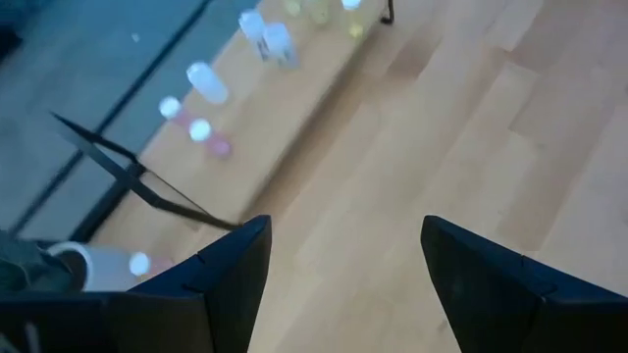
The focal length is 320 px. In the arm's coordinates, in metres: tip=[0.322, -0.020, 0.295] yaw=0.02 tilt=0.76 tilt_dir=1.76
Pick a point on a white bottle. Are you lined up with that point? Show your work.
White bottle: at (278, 39)
Spot straight below the gripper: (365, 292)
Error right in the image ≈ -0.094 m
Error up in the image ≈ 0.305 m
Image right, in the arm's axes = (cos(yaw), sin(yaw)) = (cos(0.02), sin(0.02)) = (1.000, 0.020)
Image up, in the arm's axes = (-sin(yaw), cos(yaw)) = (-0.020, 1.000)
Move = error right × image right + error up × image up = -0.094 × (1.000, 0.020) + 0.305 × (-0.020, 1.000) = (-0.100, 0.303) m
Goal = tip + move = (0.322, -0.020) + (-0.100, 0.303) = (0.222, 0.283) m
Length of the move = √((-0.100)² + 0.303²) = 0.319 m
Lined up (within 0.02 m)? 0.319 ≥ 0.02, so no
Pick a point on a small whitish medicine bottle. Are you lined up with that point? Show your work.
Small whitish medicine bottle: at (206, 81)
Spot straight below the gripper: (365, 292)
Error right in the image ≈ -0.196 m
Error up in the image ≈ 0.263 m
Image right, in the arm's axes = (cos(yaw), sin(yaw)) = (cos(0.02), sin(0.02)) = (1.000, 0.020)
Image up, in the arm's axes = (-sin(yaw), cos(yaw)) = (-0.020, 1.000)
Move = error right × image right + error up × image up = -0.196 × (1.000, 0.020) + 0.263 × (-0.020, 1.000) = (-0.201, 0.259) m
Goal = tip + move = (0.322, -0.020) + (-0.201, 0.259) = (0.121, 0.239) m
Length of the move = √((-0.201)² + 0.259²) = 0.328 m
Lined up (within 0.02 m)? 0.328 ≥ 0.02, so no
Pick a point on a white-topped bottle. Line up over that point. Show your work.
White-topped bottle: at (203, 135)
Spot straight below the gripper: (365, 292)
Error right in the image ≈ -0.183 m
Error up in the image ≈ 0.174 m
Image right, in the arm's axes = (cos(yaw), sin(yaw)) = (cos(0.02), sin(0.02)) = (1.000, 0.020)
Image up, in the arm's axes = (-sin(yaw), cos(yaw)) = (-0.020, 1.000)
Move = error right × image right + error up × image up = -0.183 × (1.000, 0.020) + 0.174 × (-0.020, 1.000) = (-0.186, 0.170) m
Goal = tip + move = (0.322, -0.020) + (-0.186, 0.170) = (0.136, 0.150) m
Length of the move = √((-0.186)² + 0.170²) = 0.252 m
Already lined up (within 0.02 m)? 0.252 ≥ 0.02, so no
